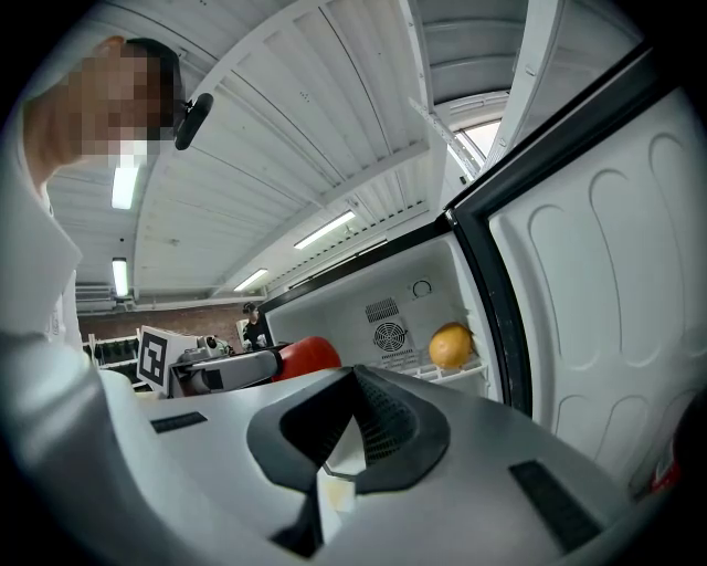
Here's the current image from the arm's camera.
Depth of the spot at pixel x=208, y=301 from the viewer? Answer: 3.27 m, roughly.
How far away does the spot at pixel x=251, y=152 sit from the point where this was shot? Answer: Roughly 1.20 m.
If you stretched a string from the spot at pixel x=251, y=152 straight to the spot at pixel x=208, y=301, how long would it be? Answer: Around 3.70 m, point to point.
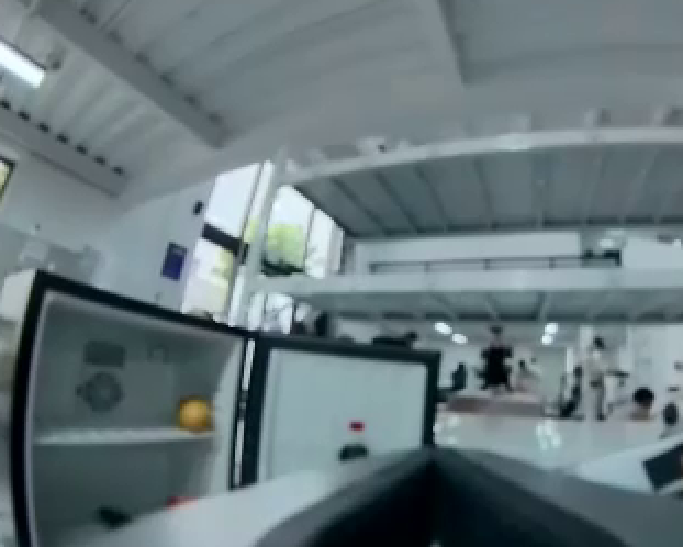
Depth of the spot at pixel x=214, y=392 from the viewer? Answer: 0.68 m, roughly.
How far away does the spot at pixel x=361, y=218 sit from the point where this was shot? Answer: Roughly 1.51 m.
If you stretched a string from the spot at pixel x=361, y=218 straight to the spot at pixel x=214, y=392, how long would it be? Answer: Around 1.03 m, point to point.
